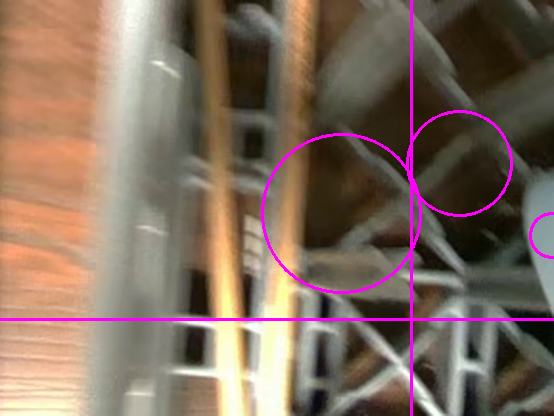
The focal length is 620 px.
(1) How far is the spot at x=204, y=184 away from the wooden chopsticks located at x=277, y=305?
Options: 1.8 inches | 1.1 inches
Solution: 1.8 inches
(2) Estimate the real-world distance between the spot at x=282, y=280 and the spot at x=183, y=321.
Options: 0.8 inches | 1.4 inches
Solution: 1.4 inches
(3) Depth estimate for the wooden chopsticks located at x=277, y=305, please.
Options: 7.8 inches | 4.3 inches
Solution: 7.8 inches
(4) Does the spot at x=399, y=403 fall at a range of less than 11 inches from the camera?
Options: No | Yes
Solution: Yes
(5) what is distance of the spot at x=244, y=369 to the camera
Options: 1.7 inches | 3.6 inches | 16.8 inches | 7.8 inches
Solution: 7.8 inches
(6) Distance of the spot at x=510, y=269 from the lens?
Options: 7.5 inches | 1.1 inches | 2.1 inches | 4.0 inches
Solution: 7.5 inches
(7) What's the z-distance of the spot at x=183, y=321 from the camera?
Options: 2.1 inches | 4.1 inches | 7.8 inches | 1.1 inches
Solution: 7.8 inches
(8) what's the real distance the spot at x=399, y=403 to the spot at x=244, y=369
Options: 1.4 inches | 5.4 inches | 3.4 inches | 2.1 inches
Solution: 2.1 inches
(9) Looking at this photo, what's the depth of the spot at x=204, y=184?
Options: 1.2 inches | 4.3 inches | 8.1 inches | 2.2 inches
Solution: 8.1 inches
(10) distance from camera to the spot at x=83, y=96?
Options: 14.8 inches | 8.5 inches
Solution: 8.5 inches
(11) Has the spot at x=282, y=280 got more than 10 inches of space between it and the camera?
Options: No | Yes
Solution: No
